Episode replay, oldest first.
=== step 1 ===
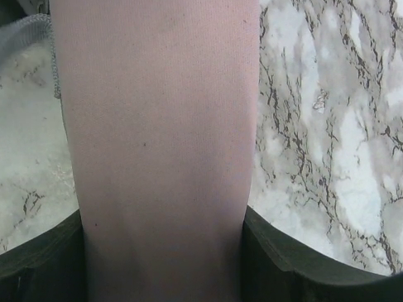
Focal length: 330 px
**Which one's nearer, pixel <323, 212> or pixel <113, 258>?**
Pixel <113, 258>

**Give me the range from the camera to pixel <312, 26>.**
0.163 meters

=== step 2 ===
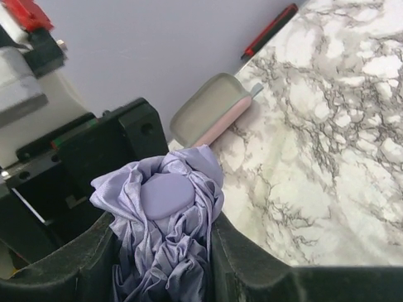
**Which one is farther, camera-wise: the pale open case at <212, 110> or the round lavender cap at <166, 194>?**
The pale open case

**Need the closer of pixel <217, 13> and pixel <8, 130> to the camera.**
Pixel <8, 130>

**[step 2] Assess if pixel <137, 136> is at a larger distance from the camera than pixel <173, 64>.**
No

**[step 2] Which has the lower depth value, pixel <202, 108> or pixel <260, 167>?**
Pixel <260, 167>

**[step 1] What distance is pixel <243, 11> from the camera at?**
0.103 meters

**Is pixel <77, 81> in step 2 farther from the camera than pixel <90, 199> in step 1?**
Yes

